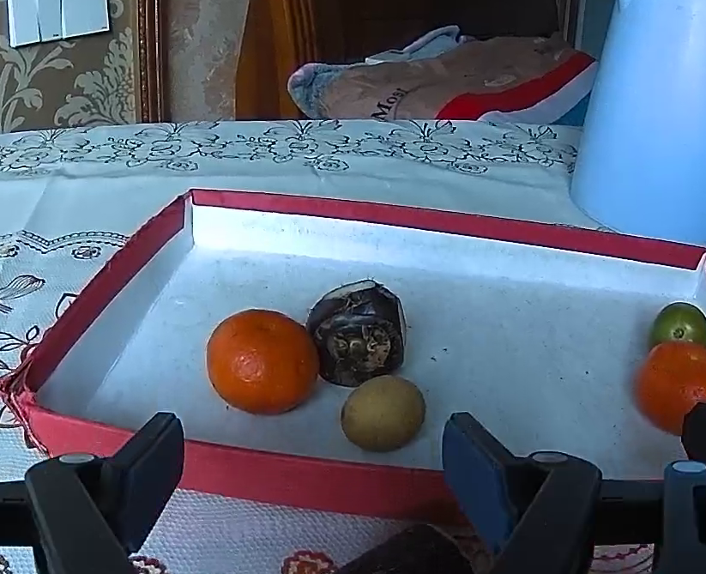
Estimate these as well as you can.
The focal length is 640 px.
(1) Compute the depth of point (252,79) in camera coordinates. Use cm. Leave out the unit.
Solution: 122.0
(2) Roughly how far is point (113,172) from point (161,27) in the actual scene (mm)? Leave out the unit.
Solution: 646
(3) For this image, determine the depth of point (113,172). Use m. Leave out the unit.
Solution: 0.476
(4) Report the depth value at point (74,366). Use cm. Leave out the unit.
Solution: 24.1
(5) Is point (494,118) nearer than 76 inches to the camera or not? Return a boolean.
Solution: True
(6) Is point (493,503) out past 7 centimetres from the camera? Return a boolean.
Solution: True
